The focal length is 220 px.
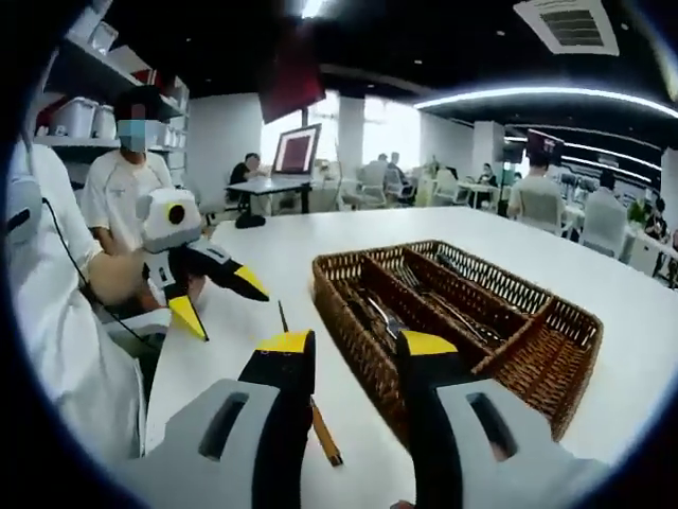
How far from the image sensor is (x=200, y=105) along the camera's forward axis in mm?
2820

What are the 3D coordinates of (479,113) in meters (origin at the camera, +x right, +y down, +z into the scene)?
(3.023, -2.933, 4.138)

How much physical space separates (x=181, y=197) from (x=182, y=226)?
0.110 feet

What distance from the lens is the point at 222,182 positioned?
10.886 feet

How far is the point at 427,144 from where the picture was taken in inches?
183.40

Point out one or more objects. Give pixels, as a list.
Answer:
- stick [326, 438]
- tray [551, 345]

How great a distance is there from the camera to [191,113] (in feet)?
9.131

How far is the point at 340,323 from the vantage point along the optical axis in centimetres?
22.3

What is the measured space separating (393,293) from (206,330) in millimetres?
243

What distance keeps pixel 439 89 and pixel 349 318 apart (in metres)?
4.746

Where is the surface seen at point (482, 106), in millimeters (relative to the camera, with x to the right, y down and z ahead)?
(2872, -2882, 3730)

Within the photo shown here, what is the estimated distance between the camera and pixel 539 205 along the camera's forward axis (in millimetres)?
1336

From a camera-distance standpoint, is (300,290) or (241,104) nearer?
(300,290)

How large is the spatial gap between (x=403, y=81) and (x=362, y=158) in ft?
5.824

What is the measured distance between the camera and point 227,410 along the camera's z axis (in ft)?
0.154

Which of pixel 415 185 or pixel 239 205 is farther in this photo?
pixel 415 185

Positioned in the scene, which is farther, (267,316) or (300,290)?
(300,290)

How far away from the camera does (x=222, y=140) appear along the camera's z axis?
316.5 cm
